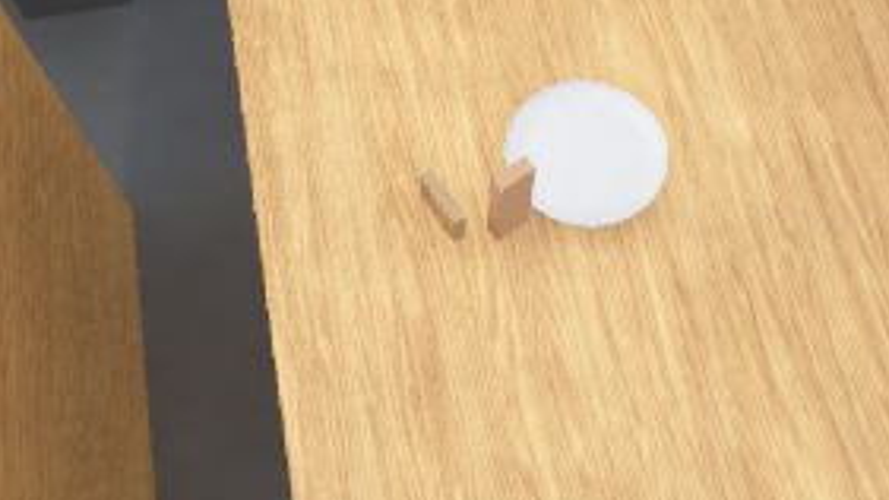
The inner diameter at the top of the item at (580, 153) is 13.8 centimeters.
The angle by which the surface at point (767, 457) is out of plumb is 90 degrees.
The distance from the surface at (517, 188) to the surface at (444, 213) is 7.6 centimeters.
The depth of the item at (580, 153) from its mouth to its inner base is 1.0 centimeters.
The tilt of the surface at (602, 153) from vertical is 90 degrees.
